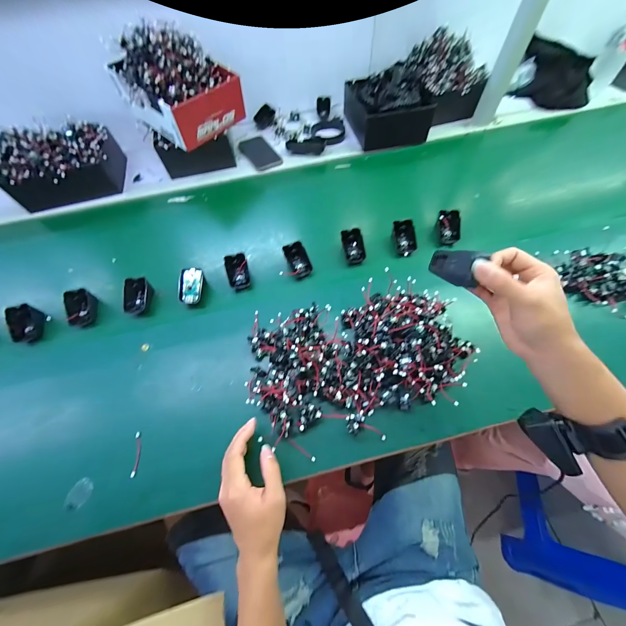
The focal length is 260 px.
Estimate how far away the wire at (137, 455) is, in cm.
39.4
